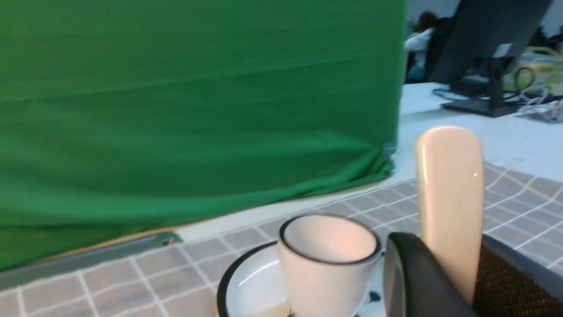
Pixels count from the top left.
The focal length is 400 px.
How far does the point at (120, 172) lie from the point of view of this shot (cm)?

41.8 cm

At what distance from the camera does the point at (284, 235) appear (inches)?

11.8 in

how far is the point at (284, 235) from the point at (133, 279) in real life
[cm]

16.2 cm

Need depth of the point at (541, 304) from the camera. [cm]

8.2 cm

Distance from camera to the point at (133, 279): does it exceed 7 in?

Yes

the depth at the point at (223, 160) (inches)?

19.0 in

